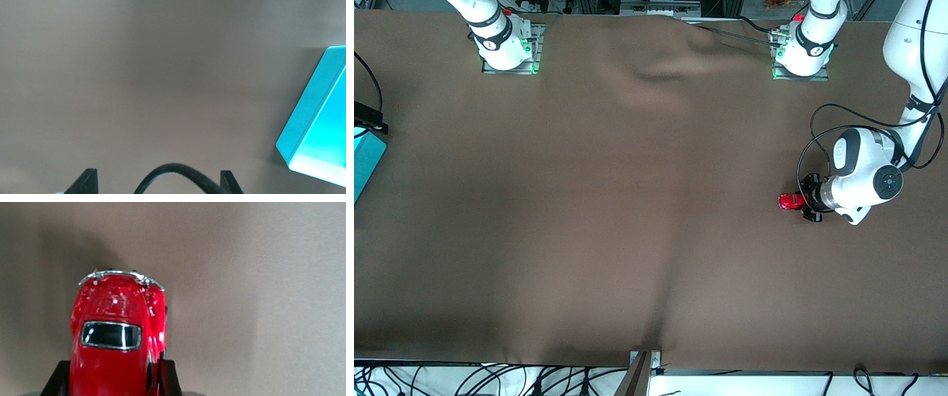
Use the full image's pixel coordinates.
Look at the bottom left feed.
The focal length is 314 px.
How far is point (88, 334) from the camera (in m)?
0.128
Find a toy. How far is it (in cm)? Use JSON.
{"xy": [112, 336], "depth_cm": 12.6}
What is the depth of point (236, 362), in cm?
15.3
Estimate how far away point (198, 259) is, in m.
0.145
